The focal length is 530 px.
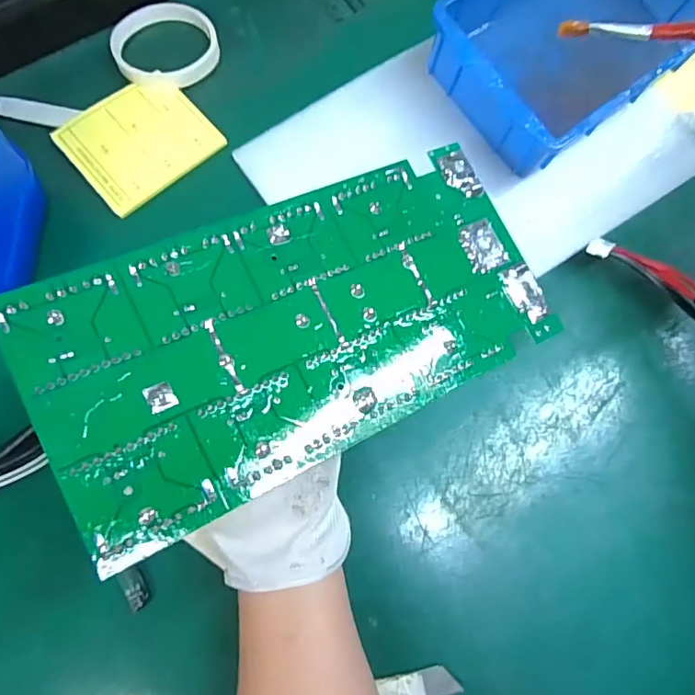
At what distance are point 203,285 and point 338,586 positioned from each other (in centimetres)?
18.7

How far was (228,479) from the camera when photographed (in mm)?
251

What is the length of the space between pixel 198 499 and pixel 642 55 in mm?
451

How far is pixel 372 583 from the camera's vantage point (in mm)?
341

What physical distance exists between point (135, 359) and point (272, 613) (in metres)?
0.155

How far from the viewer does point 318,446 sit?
27.0cm

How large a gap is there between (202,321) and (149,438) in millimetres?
63

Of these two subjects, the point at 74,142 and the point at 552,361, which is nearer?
the point at 552,361

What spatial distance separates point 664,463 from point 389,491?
0.616 ft

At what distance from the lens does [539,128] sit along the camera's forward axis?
357mm

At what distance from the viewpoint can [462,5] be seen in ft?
1.234

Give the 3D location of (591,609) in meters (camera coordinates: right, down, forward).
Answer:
(0.154, 0.165, 0.336)

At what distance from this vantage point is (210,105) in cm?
44.2

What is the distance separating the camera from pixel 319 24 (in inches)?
18.65

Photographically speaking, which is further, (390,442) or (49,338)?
(390,442)

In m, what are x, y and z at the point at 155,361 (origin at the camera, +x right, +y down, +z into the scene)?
(-0.094, 0.007, 0.256)

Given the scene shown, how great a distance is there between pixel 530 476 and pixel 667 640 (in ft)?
0.408

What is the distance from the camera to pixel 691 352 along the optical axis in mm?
387

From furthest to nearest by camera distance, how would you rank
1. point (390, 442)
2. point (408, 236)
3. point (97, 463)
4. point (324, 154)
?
1. point (324, 154)
2. point (390, 442)
3. point (408, 236)
4. point (97, 463)

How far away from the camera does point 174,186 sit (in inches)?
16.53

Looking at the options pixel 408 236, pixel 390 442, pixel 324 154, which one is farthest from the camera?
pixel 324 154

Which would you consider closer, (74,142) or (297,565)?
(297,565)

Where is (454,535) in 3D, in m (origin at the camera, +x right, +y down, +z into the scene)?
(0.070, 0.124, 0.350)
